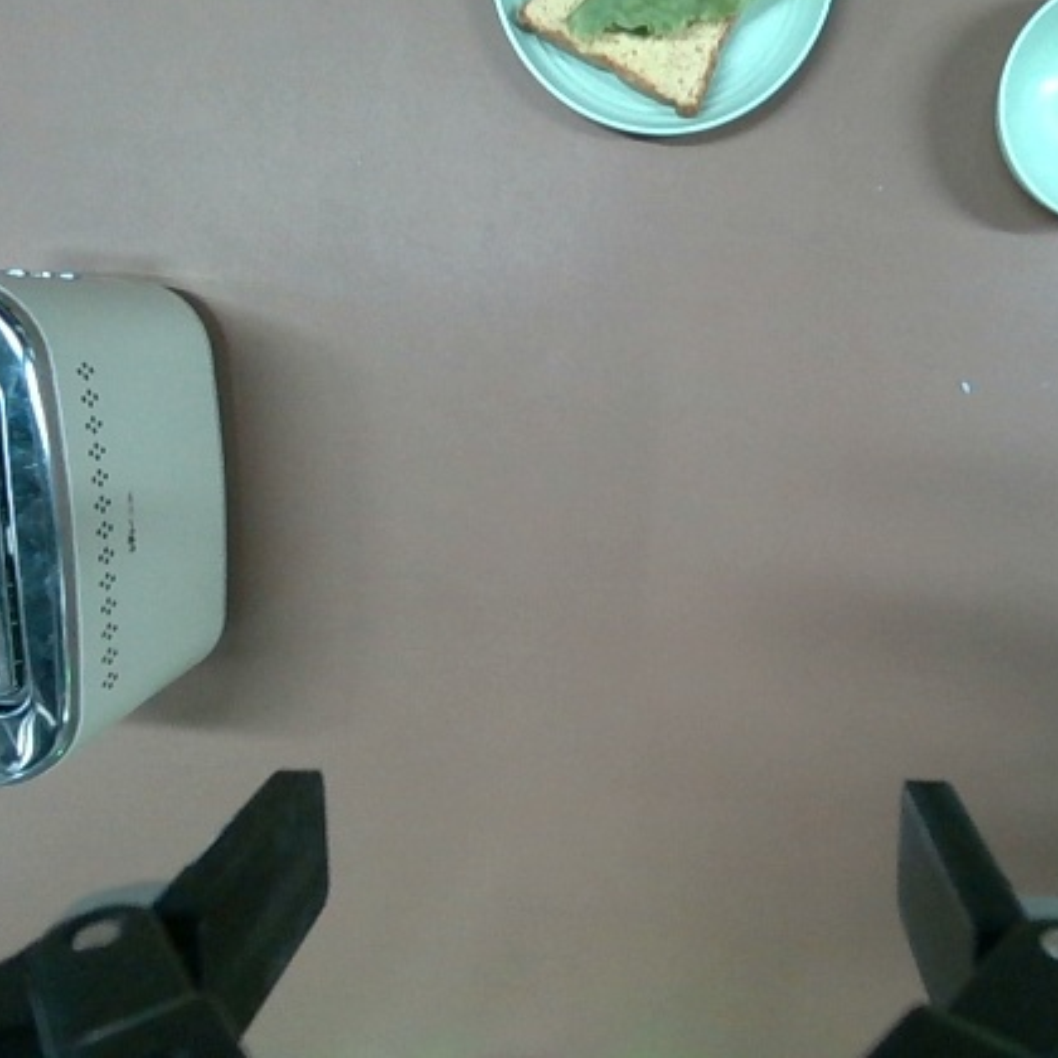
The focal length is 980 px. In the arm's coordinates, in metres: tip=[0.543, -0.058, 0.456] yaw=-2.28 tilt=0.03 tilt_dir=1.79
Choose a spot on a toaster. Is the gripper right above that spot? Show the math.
Toaster: at (39, 517)
Where the gripper would land: (675, 479)
Error right in the picture ≈ -0.294 m
Error up in the picture ≈ 0.010 m (measured in the arm's xy plane; from this camera angle, the point appears below the landing spot)
Picture right, in the arm's axes = (cos(yaw), sin(yaw)) = (cos(-2.28), sin(-2.28)) = (-0.651, -0.759)
Picture up, in the arm's axes = (-sin(yaw), cos(yaw)) = (0.759, -0.651)
Move = error right × picture right + error up × picture up = -0.294 × (-0.651, -0.759) + 0.010 × (0.759, -0.651) = (0.199, 0.217) m
New position = tip + move = (0.543, -0.058) + (0.199, 0.217) = (0.742, 0.159) m
Distance to move = √(0.199² + 0.217²) = 0.294 m
Lined up (within 0.02 m)? 0.294 ≥ 0.02, so no
